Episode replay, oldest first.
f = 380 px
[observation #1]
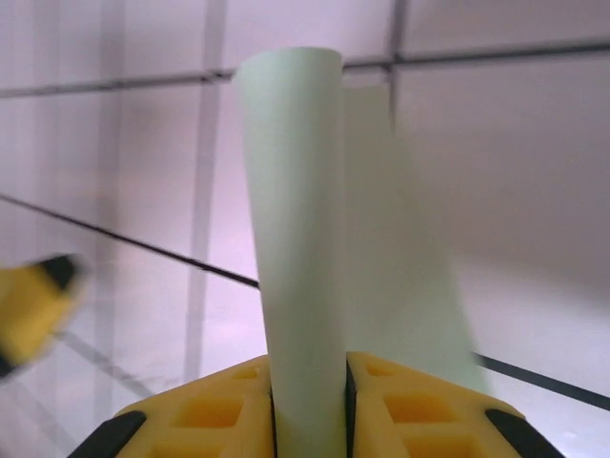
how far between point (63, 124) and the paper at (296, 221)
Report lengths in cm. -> 31.2 cm
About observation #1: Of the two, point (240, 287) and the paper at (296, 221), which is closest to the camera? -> The paper at (296, 221)
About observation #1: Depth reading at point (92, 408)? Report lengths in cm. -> 30.1 cm
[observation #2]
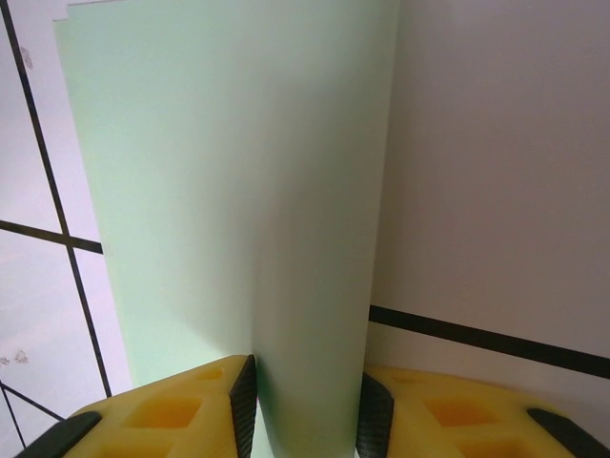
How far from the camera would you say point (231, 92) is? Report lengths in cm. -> 6.6 cm
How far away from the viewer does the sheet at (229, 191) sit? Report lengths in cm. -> 7.4 cm
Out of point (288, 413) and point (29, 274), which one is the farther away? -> Point (29, 274)
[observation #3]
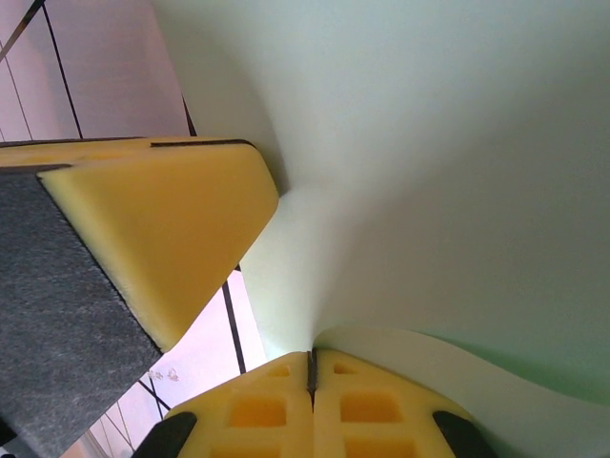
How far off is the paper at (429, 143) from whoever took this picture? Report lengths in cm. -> 5.9 cm
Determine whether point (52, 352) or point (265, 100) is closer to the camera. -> Point (52, 352)
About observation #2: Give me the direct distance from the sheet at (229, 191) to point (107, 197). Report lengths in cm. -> 4.0 cm
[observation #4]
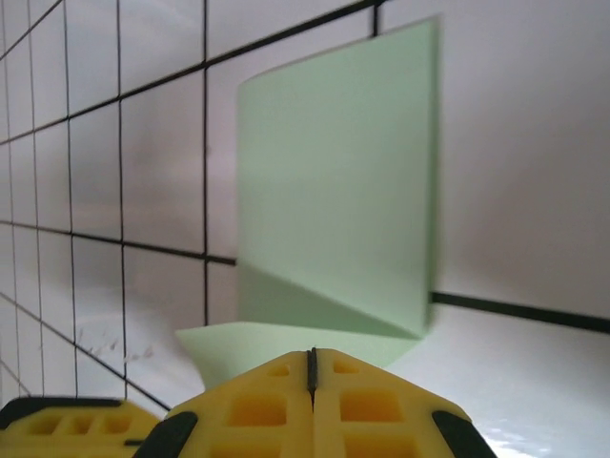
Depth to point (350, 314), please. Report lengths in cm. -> 14.3 cm
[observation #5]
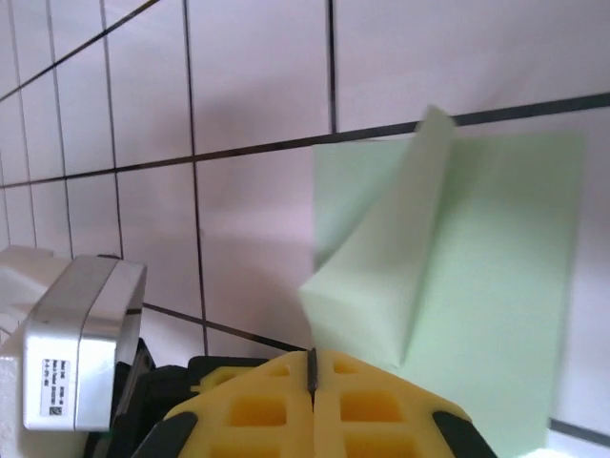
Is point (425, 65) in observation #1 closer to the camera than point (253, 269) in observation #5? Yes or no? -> Yes
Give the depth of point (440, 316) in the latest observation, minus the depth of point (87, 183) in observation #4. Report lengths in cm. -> -16.2 cm
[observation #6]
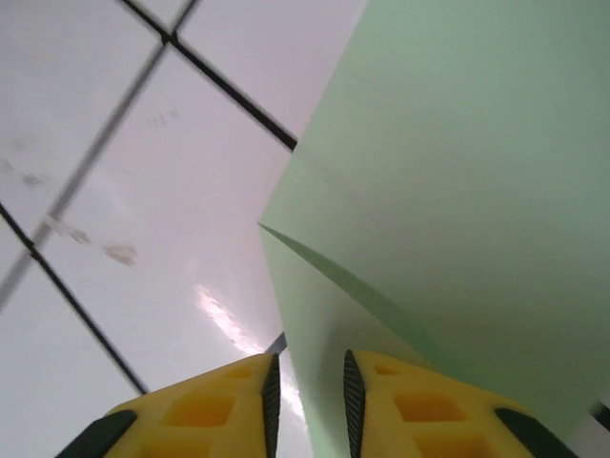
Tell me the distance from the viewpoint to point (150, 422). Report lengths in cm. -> 6.1 cm
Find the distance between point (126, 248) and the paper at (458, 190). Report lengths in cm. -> 11.3 cm
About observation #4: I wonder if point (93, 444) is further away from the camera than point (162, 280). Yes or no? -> No
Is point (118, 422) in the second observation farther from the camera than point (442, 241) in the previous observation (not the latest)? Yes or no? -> No
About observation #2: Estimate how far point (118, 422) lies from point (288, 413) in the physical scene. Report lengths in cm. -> 3.7 cm
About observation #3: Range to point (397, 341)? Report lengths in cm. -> 7.5 cm
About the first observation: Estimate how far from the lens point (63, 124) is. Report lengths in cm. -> 29.5 cm
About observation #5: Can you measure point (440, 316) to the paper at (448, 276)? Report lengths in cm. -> 1.6 cm
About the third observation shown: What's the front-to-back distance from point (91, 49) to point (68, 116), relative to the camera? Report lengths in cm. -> 4.0 cm
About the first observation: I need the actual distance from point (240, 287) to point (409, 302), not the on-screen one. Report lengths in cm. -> 8.9 cm
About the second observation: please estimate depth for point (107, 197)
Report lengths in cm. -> 9.4 cm
